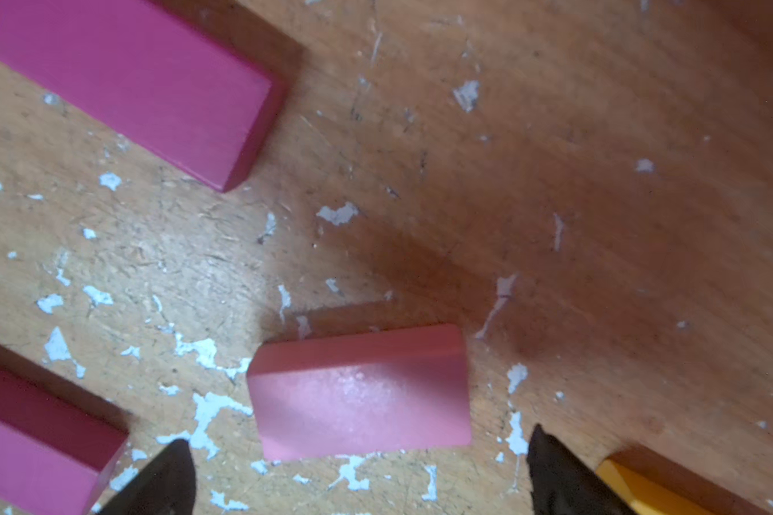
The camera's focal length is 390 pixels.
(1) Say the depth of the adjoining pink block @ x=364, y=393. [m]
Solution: 0.109 m
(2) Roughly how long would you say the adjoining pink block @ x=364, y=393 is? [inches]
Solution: 2.4 in
